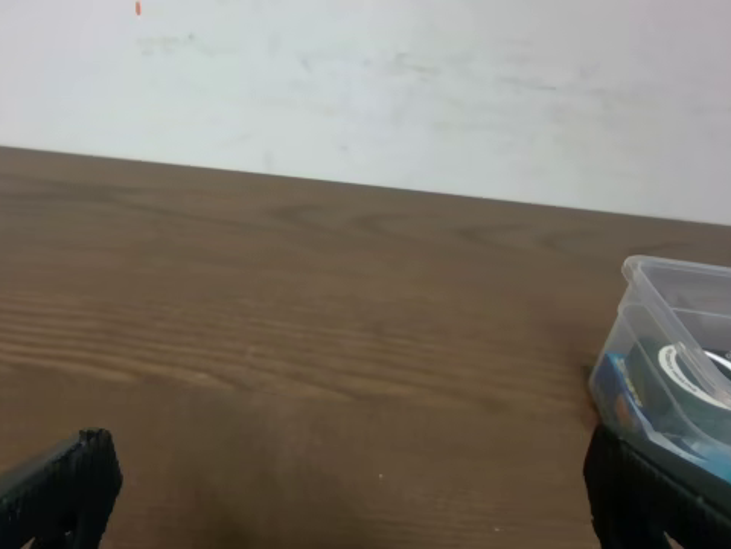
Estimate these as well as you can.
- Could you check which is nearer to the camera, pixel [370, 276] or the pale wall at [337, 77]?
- Pixel [370, 276].
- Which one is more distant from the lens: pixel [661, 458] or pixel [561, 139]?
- Pixel [561, 139].
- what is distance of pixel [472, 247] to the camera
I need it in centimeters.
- 51.2 cm.
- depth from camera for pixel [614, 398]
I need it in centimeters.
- 32.5 cm.
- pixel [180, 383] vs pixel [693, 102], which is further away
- Pixel [693, 102].
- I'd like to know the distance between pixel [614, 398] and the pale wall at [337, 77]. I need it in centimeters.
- 41.1 cm.
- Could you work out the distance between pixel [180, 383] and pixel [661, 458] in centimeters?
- 28.5 cm.
